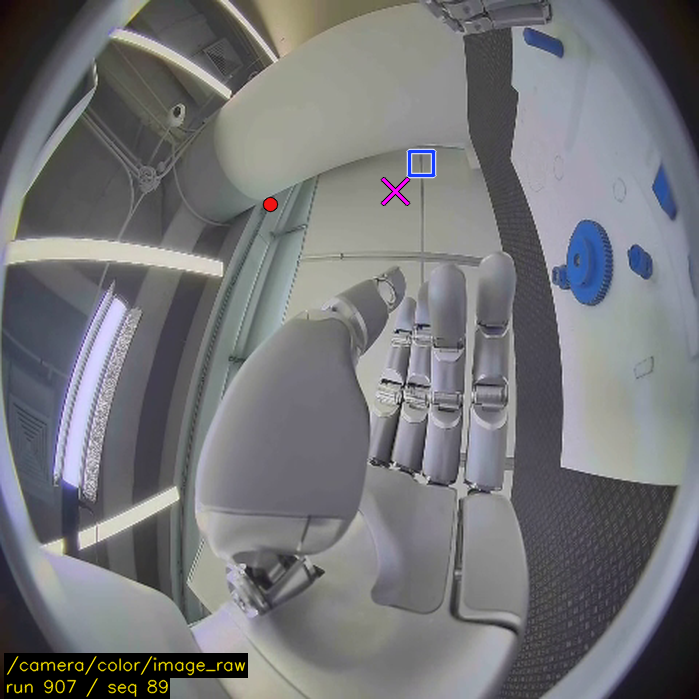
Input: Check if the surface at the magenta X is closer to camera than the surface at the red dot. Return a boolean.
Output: true
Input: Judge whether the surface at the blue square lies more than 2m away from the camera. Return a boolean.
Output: false
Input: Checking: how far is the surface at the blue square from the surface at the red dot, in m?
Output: 1.59m
